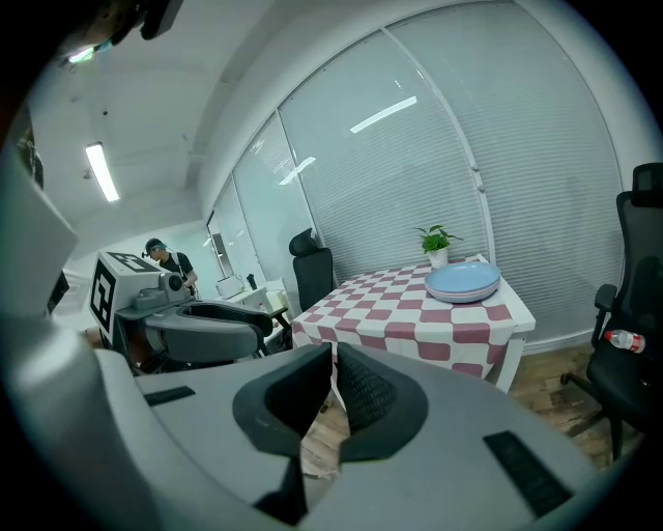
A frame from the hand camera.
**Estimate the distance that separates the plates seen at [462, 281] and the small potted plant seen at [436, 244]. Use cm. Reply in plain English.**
The estimated distance from the small potted plant seen at [436, 244] to the plates seen at [462, 281] is 25.4 cm.

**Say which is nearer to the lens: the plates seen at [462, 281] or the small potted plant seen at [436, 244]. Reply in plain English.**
In the comparison between the plates seen at [462, 281] and the small potted plant seen at [436, 244], the closer to the camera is the plates.

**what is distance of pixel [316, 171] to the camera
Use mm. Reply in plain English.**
From the lens, pixel [316, 171] is about 1086 mm away.

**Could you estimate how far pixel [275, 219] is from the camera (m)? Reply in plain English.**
Pixel [275, 219] lies at roughly 1.486 m from the camera.

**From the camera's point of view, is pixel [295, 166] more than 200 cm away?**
No.

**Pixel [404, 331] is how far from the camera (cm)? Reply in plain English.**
In this image, the depth of pixel [404, 331] is roughly 37.5 cm.

